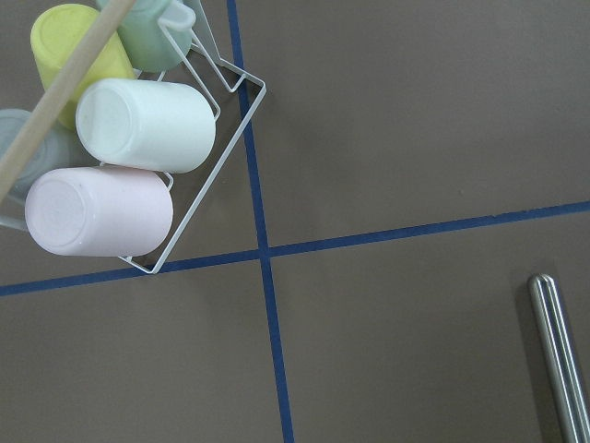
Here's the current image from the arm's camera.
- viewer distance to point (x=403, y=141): 44 cm
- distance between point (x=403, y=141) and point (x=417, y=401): 26 cm
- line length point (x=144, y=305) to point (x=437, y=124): 35 cm
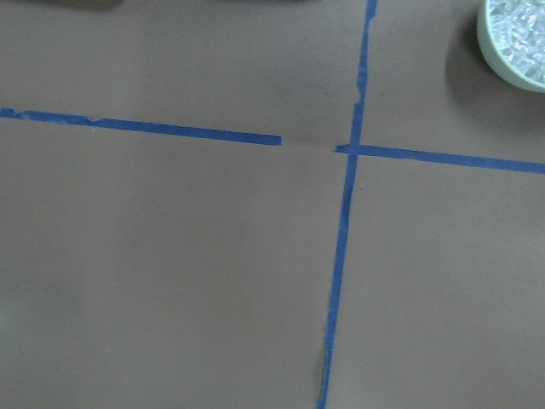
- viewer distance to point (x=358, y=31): 39 cm
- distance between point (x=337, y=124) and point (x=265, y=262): 16 cm
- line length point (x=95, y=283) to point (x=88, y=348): 7 cm
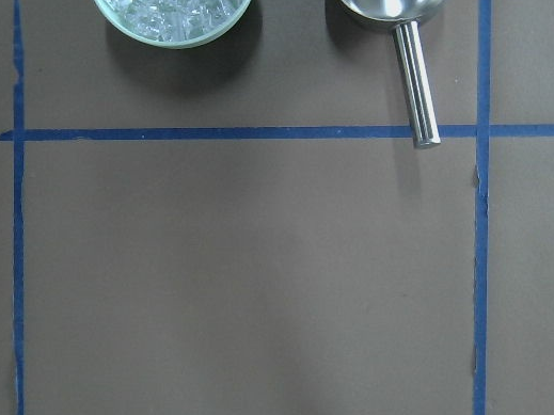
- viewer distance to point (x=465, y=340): 42 cm
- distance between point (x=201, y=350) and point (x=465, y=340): 22 cm
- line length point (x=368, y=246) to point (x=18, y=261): 31 cm
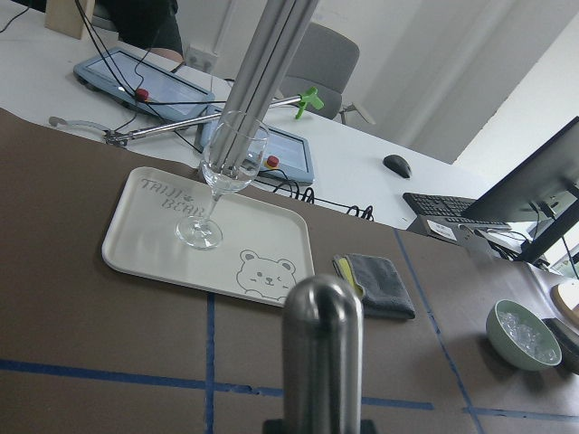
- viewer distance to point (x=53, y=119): 84 cm
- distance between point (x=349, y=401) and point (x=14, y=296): 46 cm
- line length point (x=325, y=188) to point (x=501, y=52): 173 cm
